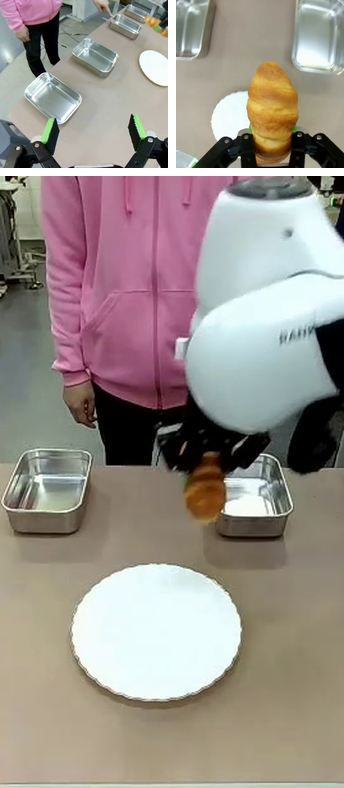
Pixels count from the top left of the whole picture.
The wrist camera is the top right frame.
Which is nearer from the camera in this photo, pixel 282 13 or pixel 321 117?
pixel 282 13

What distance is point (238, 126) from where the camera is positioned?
0.340 meters

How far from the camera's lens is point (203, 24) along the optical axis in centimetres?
26.6

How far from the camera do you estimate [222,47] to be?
12.69 inches

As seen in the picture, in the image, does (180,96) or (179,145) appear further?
(179,145)

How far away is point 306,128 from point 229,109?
222 millimetres

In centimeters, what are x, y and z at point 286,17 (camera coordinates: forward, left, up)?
(28.7, -6.4, 16.8)

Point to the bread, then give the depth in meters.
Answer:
(273, 105), 0.102 meters

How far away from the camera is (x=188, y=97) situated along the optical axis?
0.362m

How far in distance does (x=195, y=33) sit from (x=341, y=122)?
510 millimetres

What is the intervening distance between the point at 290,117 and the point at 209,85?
296 millimetres

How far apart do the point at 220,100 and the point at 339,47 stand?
346mm

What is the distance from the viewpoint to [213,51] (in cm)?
32.8

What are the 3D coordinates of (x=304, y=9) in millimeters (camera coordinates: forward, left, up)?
(272, -113, 194)

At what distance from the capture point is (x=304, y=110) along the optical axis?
12.46 inches

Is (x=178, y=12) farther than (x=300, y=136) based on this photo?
Yes

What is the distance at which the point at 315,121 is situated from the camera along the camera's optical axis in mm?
317

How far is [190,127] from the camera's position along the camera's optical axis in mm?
382
